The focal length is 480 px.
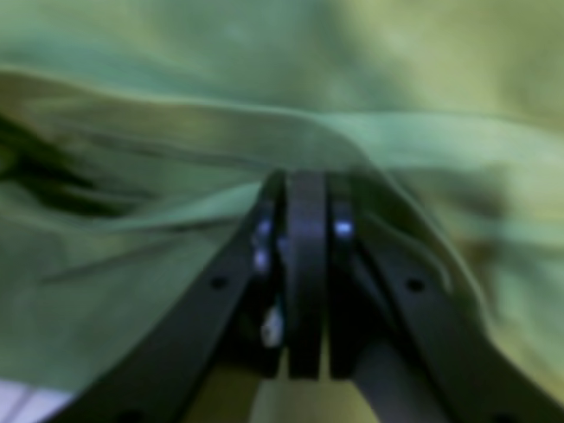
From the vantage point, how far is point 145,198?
137 millimetres

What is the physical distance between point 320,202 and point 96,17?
7.9 cm

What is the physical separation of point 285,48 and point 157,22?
3.3 centimetres

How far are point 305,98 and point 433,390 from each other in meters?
0.08

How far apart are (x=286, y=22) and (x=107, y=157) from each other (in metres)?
0.06

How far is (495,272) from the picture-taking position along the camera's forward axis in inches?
4.55

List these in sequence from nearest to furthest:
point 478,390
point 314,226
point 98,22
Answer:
point 478,390
point 314,226
point 98,22

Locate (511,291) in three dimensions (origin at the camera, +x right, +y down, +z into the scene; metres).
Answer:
(0.059, 0.020, 0.116)

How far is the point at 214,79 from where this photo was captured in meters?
0.12

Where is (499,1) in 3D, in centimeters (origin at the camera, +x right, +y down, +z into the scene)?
(4.8, -4.6, 10.4)

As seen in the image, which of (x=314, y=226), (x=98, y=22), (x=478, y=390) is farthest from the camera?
(x=98, y=22)

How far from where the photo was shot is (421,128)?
0.372ft

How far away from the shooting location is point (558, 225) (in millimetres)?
109

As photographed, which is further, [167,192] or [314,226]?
[167,192]

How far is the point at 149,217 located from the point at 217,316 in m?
0.07

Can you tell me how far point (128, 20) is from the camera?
126 millimetres

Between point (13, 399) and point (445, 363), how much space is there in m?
0.17

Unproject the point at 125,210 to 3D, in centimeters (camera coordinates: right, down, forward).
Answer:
(-4.4, 0.0, 13.9)

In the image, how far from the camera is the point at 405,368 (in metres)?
0.07

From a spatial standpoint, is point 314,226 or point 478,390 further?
point 314,226

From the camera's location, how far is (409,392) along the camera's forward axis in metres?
0.07

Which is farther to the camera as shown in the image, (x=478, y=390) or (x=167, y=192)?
(x=167, y=192)

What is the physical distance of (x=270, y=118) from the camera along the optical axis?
0.396ft
